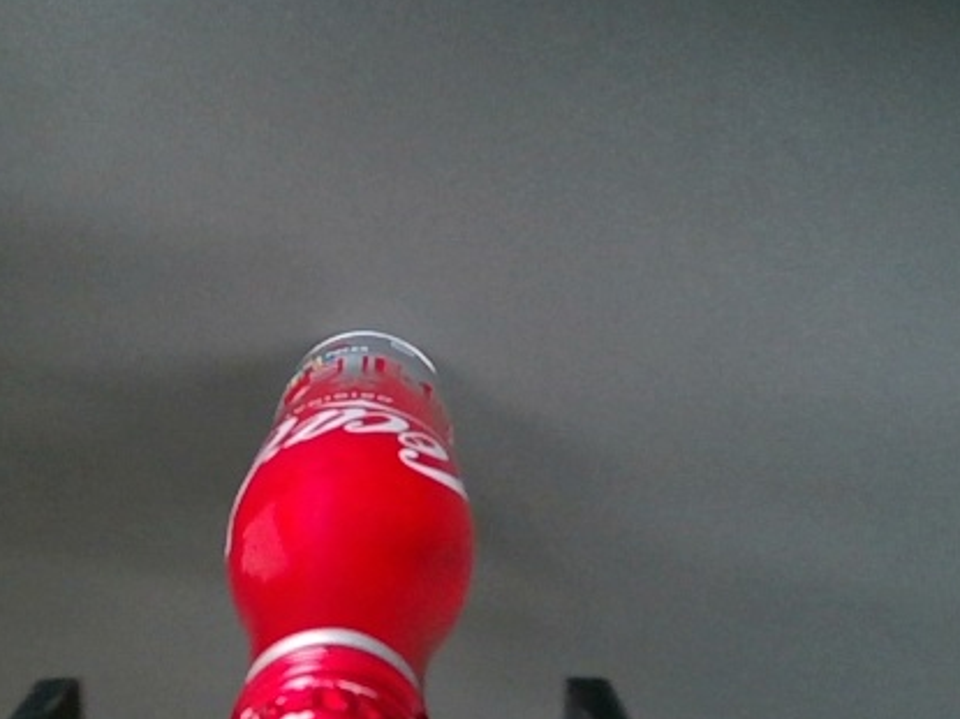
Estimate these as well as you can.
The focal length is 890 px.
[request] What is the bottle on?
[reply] A plain grey surface
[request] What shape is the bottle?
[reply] It is rounded, with a bulging body that tapers to a narrower neck.
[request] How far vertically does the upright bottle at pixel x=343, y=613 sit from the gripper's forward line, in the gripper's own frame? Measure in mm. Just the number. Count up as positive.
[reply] 22
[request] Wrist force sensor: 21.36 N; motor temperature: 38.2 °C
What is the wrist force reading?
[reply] The wrist force sensor reads 21.36 N.
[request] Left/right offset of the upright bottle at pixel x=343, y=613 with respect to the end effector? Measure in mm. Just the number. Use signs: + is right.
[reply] 6
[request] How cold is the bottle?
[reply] Can't tell from the photo
